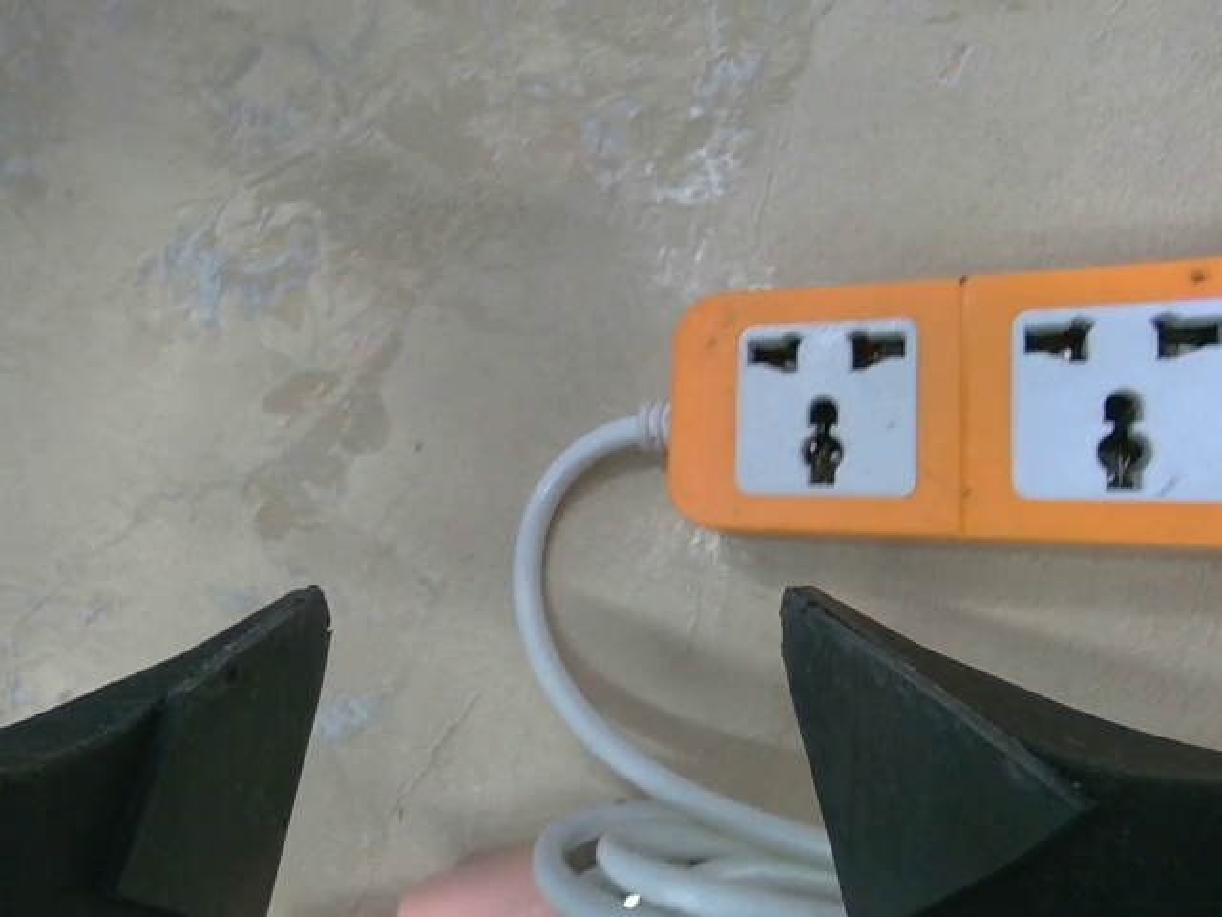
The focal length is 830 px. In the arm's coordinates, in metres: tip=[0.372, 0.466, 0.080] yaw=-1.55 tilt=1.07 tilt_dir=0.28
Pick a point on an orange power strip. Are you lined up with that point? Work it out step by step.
Orange power strip: pixel (1104, 405)
Going straight down, the gripper lands at: (659, 621)
Error right in the image ≈ 0.092 m
Error up in the image ≈ 0.034 m
Image right, in the arm's axes = (cos(yaw), sin(yaw)) = (cos(-1.55), sin(-1.55)) = (0.021, -1.000)
Image up, in the arm's axes = (-sin(yaw), cos(yaw)) = (1.000, 0.021)
Move = error right × image right + error up × image up = 0.092 × (0.021, -1.000) + 0.034 × (1.000, 0.021) = (0.036, -0.091) m
New position = tip + move = (0.372, 0.466) + (0.036, -0.091) = (0.408, 0.375) m
Length of the move = √(0.036² + (-0.091)²) = 0.098 m
Lined up (within 0.02 m)? 0.098 ≥ 0.02, so no
